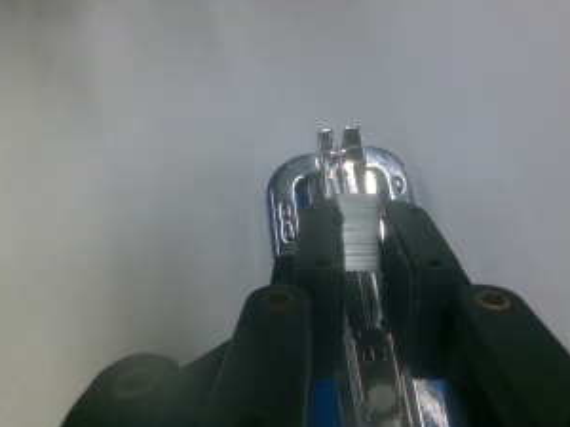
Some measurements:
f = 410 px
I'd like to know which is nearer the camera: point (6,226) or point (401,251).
point (401,251)

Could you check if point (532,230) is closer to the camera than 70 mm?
no

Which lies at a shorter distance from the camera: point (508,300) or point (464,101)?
point (508,300)

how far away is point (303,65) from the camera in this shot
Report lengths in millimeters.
193

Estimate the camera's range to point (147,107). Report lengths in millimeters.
194

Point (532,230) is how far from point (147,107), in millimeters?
175

